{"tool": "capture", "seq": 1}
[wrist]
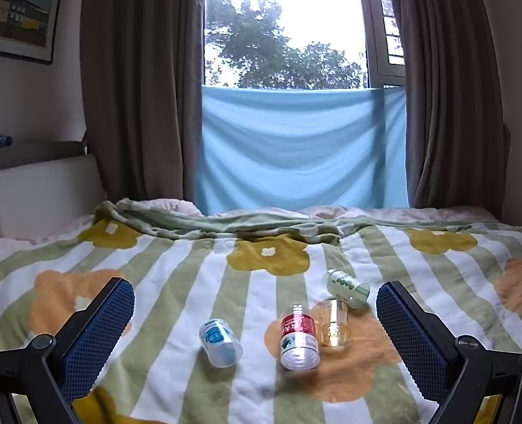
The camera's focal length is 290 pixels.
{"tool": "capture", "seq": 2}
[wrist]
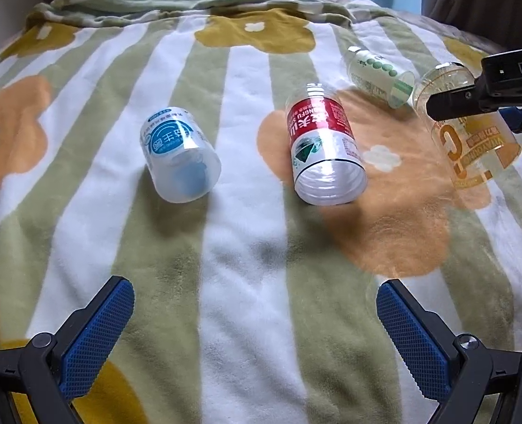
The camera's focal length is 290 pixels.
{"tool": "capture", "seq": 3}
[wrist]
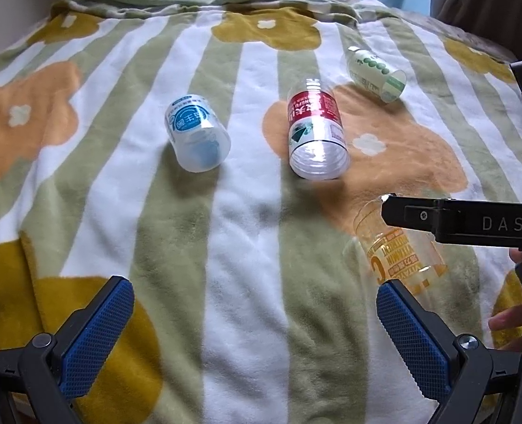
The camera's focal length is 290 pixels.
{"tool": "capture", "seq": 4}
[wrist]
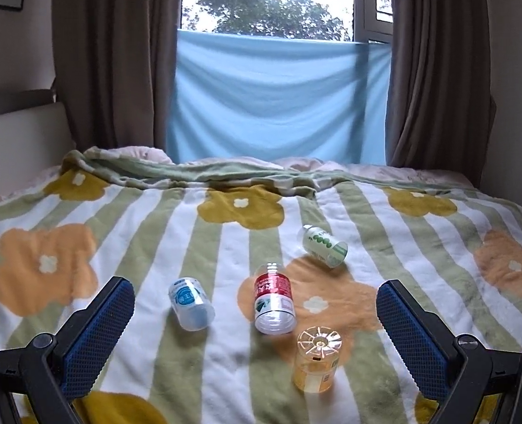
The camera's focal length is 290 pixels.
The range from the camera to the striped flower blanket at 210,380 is 1.1 feet.
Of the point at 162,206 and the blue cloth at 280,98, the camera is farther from the blue cloth at 280,98.
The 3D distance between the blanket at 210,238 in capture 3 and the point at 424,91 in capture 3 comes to 1.5 feet.
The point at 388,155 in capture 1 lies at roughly 4.5 feet from the camera.
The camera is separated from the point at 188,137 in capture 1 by 4.1 feet.
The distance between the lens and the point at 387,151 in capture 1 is 4.5 feet.
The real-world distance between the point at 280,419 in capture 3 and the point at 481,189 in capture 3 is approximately 1.2 feet.
